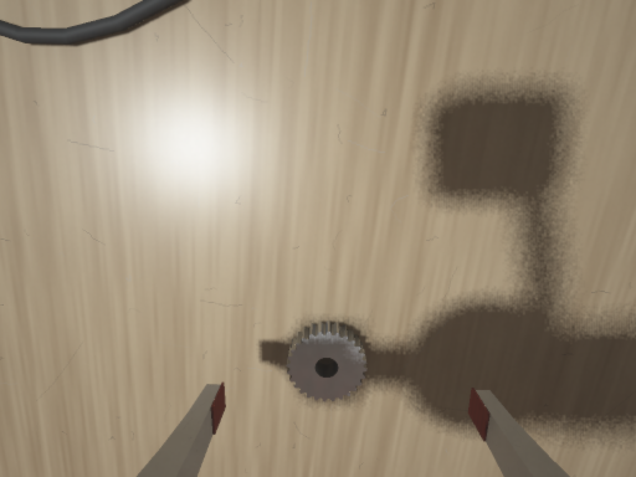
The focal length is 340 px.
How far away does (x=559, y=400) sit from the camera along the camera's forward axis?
0.583 feet

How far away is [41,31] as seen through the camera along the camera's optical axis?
0.133 meters

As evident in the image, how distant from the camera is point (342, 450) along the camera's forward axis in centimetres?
18.9

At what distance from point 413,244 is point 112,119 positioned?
5.70 inches

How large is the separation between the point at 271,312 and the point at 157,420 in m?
0.093

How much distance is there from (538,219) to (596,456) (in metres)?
0.144

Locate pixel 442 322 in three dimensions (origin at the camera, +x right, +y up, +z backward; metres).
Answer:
(0.062, -0.042, -0.168)

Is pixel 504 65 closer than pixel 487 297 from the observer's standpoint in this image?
Yes

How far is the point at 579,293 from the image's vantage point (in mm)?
162

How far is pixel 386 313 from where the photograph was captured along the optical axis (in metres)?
0.167

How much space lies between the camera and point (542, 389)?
17.6 cm

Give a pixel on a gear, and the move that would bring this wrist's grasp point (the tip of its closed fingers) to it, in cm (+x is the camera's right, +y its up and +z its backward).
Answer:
(327, 374), offset (-0.7, -0.2, -2.8)

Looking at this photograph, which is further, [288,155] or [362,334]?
[362,334]

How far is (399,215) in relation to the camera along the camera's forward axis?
15.5 centimetres

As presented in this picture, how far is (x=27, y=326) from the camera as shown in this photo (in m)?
0.173

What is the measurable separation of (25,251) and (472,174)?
21.3 centimetres

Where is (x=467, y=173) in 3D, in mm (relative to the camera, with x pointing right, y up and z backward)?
(66, 29, -149)
